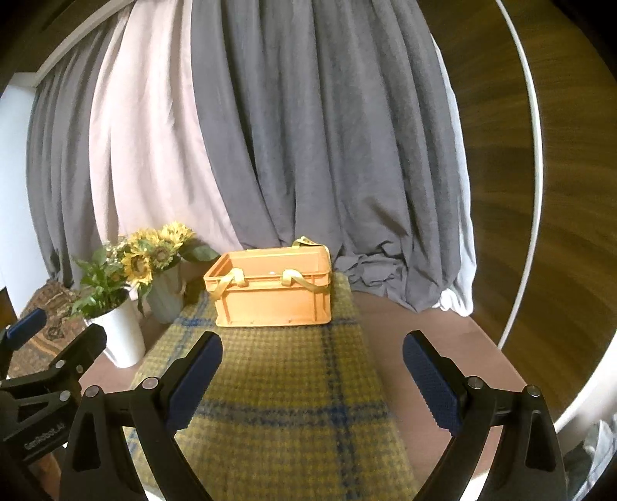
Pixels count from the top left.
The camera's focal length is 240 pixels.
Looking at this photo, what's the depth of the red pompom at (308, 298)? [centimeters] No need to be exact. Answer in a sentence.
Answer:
I'd need a view that shows the red pompom, and this one doesn't.
